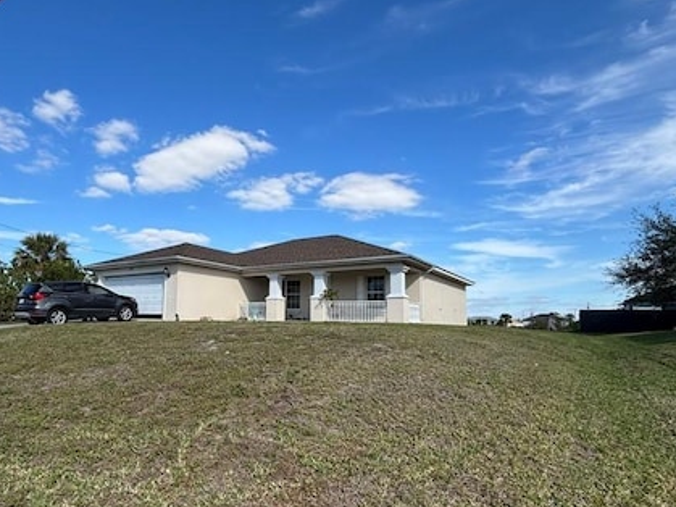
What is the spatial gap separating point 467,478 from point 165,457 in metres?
2.31

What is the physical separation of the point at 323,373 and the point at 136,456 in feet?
9.31

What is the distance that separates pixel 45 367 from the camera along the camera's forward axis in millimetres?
7190

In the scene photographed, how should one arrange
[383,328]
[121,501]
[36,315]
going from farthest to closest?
[36,315] > [383,328] > [121,501]

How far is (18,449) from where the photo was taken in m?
4.25

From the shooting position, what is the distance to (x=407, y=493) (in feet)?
12.4

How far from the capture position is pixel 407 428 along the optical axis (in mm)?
5044

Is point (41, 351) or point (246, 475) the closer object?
point (246, 475)

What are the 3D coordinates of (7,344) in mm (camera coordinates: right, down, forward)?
(-6123, 1695, 9397)

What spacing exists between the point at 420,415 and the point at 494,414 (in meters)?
0.85

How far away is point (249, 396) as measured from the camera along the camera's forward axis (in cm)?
563

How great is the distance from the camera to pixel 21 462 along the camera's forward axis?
157 inches

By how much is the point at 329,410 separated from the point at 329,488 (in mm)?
1542

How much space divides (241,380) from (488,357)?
4467mm

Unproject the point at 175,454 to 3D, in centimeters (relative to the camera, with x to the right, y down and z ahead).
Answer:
(-131, 162, 417)

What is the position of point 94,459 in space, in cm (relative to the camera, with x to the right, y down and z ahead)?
(-193, 164, 406)

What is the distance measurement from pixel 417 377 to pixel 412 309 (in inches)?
622

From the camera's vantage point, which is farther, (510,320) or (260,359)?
(510,320)

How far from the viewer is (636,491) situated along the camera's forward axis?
405 centimetres

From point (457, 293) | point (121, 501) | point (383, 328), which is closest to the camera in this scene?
point (121, 501)

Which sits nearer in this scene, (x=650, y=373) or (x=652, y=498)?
(x=652, y=498)

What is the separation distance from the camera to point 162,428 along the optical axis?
4.72 meters

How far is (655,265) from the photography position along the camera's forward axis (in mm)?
30931
